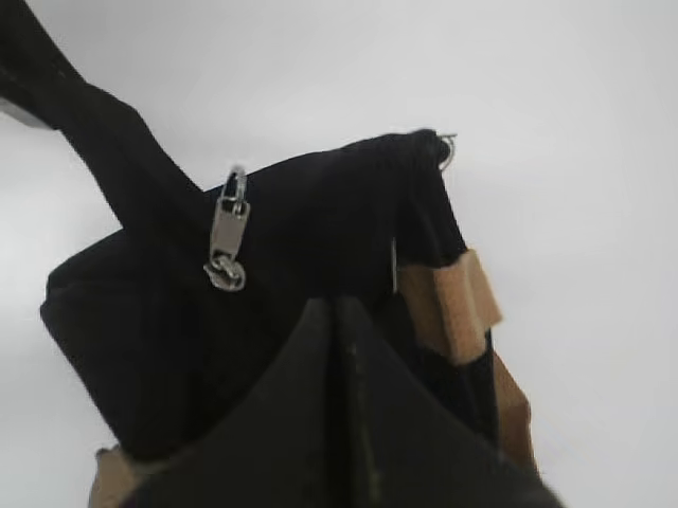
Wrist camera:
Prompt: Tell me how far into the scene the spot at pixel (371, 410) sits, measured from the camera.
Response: About 7.5 centimetres from the camera.

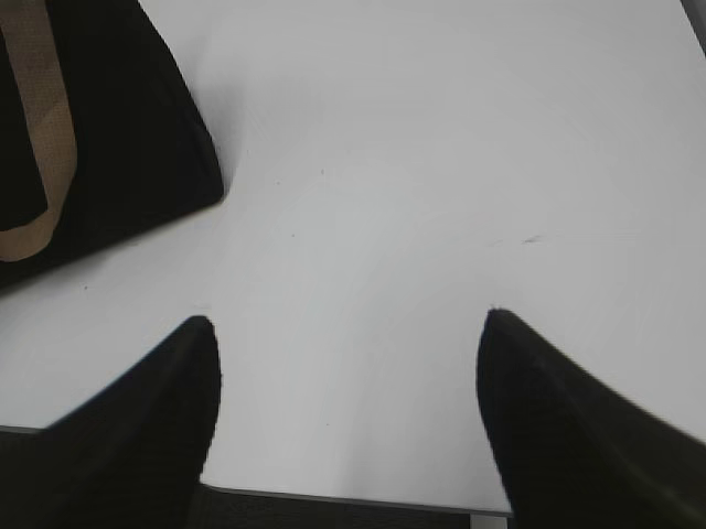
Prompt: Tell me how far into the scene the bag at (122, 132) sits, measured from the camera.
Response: About 33.5 centimetres from the camera.

